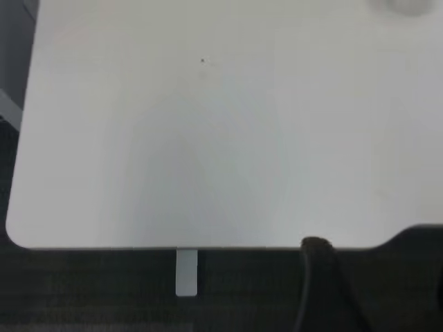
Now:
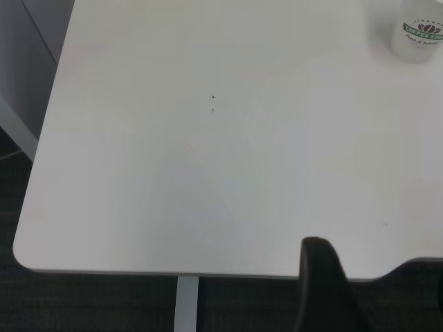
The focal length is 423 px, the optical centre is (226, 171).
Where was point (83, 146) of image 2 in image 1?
[70, 120]
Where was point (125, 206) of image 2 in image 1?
[117, 181]
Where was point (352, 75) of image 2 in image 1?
[350, 34]
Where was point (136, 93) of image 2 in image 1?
[123, 61]
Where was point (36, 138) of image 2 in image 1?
[20, 108]
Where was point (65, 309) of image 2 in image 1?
[67, 275]
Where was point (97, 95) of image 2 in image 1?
[82, 63]
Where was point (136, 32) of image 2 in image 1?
out of view
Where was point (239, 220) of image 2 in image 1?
[234, 192]
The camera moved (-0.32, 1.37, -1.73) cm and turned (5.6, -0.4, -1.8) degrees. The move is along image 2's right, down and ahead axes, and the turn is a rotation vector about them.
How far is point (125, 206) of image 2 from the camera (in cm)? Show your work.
Match in image 1: (117, 181)
Lens distortion: small
Without the rotation = (117, 181) rotated by (-5.6, 0.4, 1.8) degrees = (119, 219)
Parallax in y = 219 − 206 = 13 px
Pixels from centre = 219 − 171 = 48 px
Depth = (focal length × move down − pixels from centre × move ahead) ÷ parallax = (423 × 1.37 − 48 × (-1.73)) ÷ 13 = (579.51 − (-83.04)) ÷ 13 = 662.55 ÷ 13 = 51.0 cm
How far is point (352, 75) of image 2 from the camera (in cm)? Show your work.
Match in image 1: (350, 34)
Lens distortion: small
Without the rotation = (350, 34) rotated by (-5.6, 0.4, 1.8) degrees = (353, 82)
Parallax in y = 82 − 75 = 7 px, too small to triangulate
Estimated depth ≈ 59.4 cm
